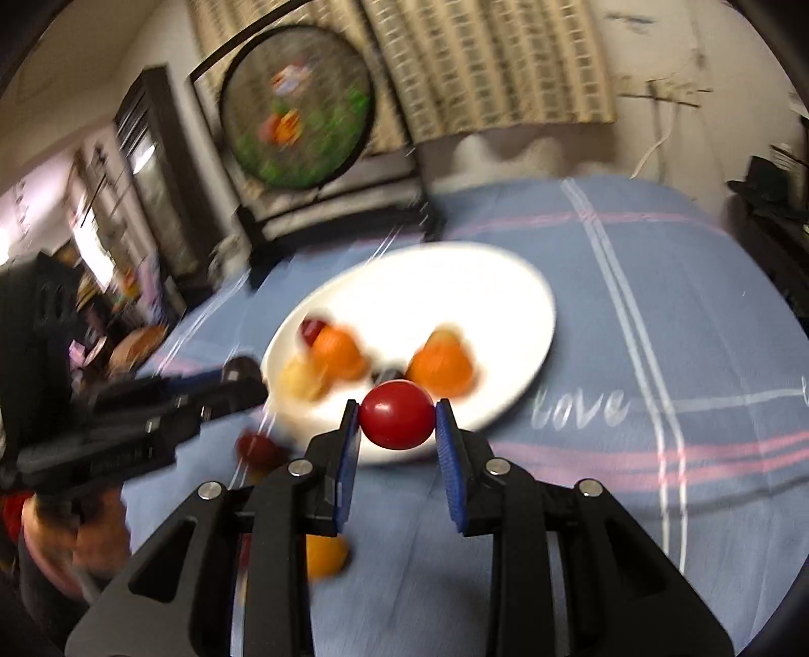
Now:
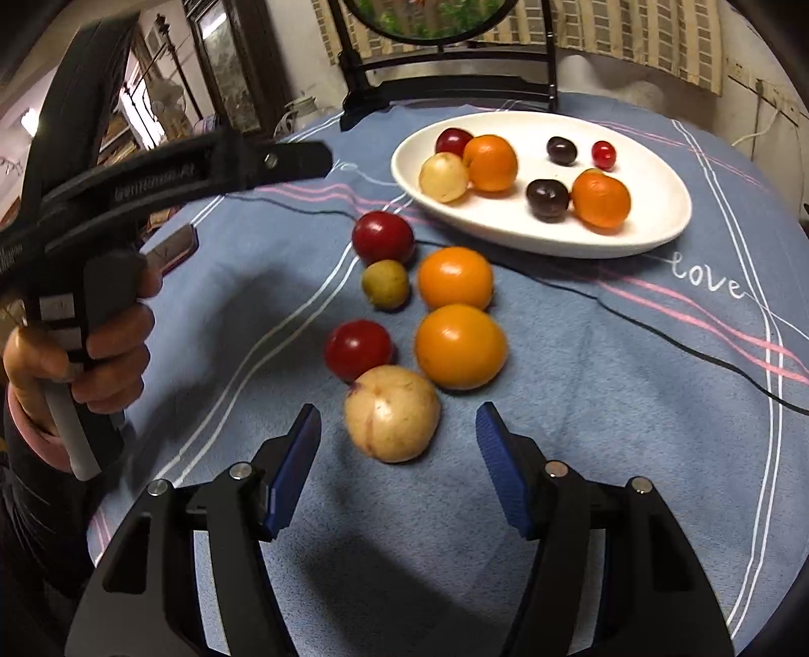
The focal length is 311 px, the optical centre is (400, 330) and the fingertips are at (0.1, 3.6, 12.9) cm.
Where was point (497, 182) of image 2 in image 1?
[349, 369]
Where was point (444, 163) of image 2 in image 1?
[296, 369]
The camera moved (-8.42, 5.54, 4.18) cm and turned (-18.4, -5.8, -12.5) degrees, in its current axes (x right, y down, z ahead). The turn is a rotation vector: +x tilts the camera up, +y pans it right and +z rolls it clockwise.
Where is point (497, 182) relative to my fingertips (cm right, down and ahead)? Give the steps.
In image 1: (349, 369)
Lens distortion: too large to triangulate
Depth ≈ 19.8 cm
Right of the camera ≈ 7.0 cm
Down from the camera ≈ -10.6 cm
From the fingertips = (right, down, depth) - fingertips = (7.0, -10.6, 19.8) - (0.1, 3.6, 12.9) = (6.9, -14.2, 6.9) cm
Between the fingers? no
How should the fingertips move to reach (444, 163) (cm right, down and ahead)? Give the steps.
In image 1: (296, 369)
Lens distortion: too large to triangulate
Depth ≈ 19.0 cm
Right of the camera ≈ 3.0 cm
Down from the camera ≈ -11.4 cm
From the fingertips = (right, down, depth) - fingertips = (3.0, -11.4, 19.0) - (0.1, 3.6, 12.9) = (2.9, -15.0, 6.1) cm
Between the fingers? no
